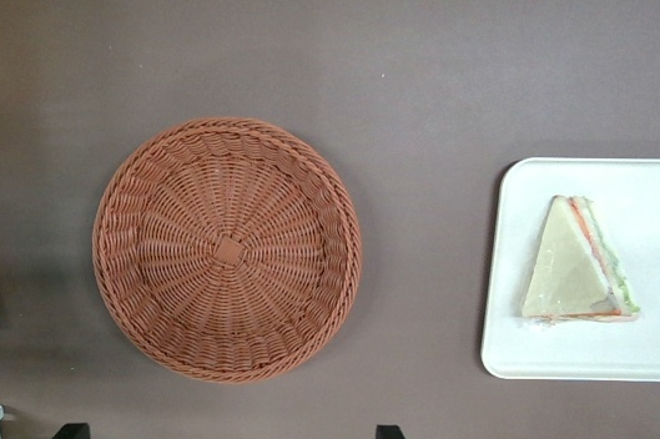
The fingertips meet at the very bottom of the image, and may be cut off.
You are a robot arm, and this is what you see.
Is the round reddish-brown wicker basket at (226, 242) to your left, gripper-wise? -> yep
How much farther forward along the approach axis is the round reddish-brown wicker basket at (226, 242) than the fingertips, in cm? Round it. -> 41 cm
